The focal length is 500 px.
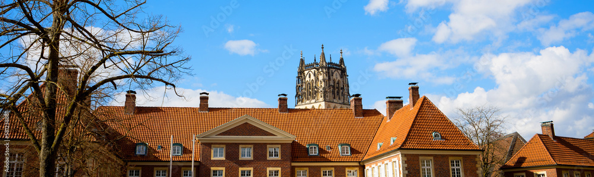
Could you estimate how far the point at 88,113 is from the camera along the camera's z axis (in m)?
14.5

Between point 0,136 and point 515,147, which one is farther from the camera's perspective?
point 515,147

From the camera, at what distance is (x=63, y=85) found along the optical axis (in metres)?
13.1

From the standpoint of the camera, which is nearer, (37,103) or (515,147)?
(37,103)

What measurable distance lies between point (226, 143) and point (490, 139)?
21.2m

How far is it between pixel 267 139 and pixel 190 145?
5660 millimetres

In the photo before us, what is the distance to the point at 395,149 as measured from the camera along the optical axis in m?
28.9

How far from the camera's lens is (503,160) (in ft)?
149

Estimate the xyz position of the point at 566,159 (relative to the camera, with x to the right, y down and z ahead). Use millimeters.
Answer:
(19544, 5128, 36344)

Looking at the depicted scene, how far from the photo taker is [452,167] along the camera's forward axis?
30094mm

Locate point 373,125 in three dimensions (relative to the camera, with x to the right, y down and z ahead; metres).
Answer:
(6.10, 2.92, 39.72)

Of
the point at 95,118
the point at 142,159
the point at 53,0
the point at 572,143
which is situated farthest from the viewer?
the point at 572,143

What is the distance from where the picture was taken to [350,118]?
133 feet

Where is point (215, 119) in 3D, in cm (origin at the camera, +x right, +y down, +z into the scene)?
(-624, 238, 3856)

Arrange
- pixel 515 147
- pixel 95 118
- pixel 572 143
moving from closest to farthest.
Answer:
pixel 95 118 < pixel 572 143 < pixel 515 147

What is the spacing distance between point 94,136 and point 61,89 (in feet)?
32.1

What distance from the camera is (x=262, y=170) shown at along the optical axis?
33906mm

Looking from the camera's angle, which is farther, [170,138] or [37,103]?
[170,138]

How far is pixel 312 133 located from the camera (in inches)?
1495

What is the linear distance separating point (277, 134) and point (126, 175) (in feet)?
34.3

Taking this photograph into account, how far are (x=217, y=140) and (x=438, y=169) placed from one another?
47.2ft

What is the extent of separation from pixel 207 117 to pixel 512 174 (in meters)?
23.9

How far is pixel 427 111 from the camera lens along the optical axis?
33.0m
